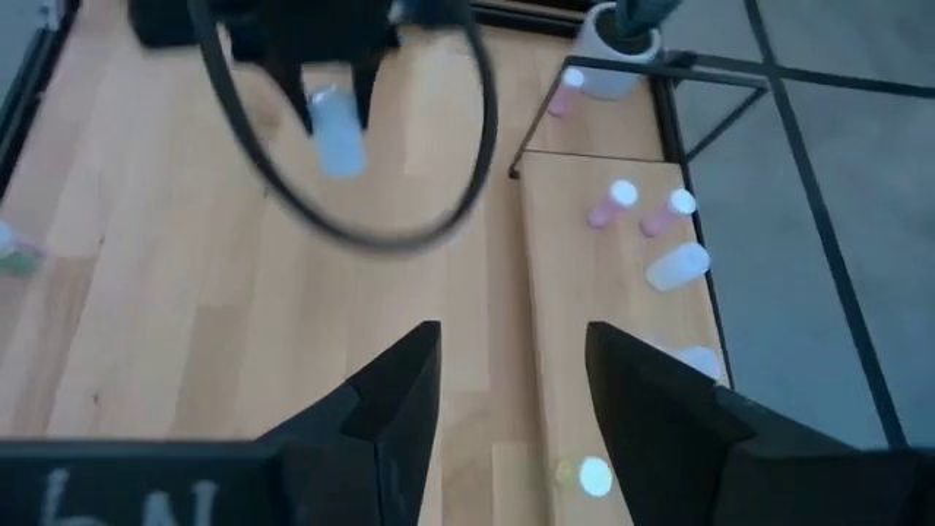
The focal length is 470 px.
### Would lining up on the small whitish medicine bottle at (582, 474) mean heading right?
Yes

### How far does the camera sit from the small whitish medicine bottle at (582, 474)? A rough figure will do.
Approximately 35 cm.

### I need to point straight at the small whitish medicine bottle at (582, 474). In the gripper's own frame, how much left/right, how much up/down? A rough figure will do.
8 cm to the right; 22 cm down.

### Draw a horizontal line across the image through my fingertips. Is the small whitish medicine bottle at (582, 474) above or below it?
Below.

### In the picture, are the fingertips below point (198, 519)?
No.

